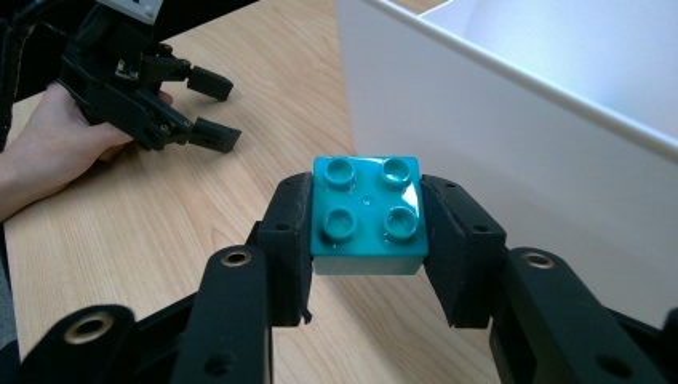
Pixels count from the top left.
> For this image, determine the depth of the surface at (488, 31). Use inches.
11.5 in
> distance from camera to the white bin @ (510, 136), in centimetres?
12.8 cm
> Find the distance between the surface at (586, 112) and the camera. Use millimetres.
97 mm
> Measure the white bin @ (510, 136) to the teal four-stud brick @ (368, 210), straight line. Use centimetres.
6.6 cm
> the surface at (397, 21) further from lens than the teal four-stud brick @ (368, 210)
yes
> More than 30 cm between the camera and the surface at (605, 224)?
no
